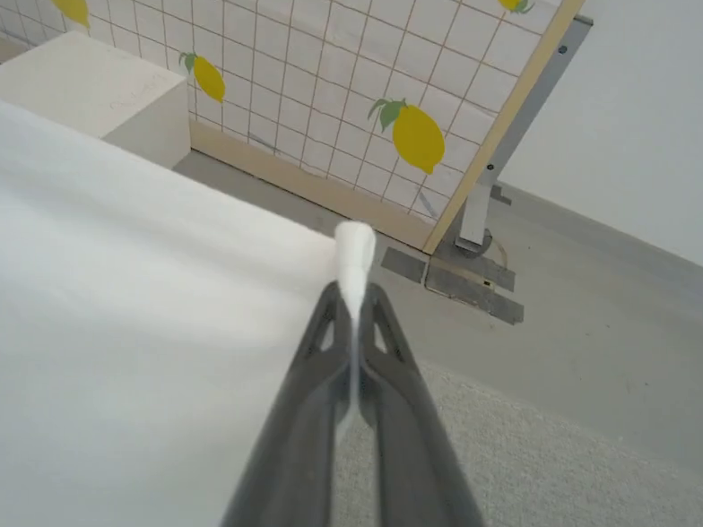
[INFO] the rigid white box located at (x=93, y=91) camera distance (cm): 59.0
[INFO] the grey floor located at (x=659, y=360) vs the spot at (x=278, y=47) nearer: spot at (x=278, y=47)
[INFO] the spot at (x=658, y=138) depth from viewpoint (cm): 66.1
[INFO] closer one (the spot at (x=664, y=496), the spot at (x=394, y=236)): spot at (x=664, y=496)
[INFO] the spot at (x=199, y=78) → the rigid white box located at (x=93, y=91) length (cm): 14.9
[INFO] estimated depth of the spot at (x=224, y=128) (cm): 70.3
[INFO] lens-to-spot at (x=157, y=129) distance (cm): 64.4
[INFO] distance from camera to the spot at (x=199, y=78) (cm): 65.0
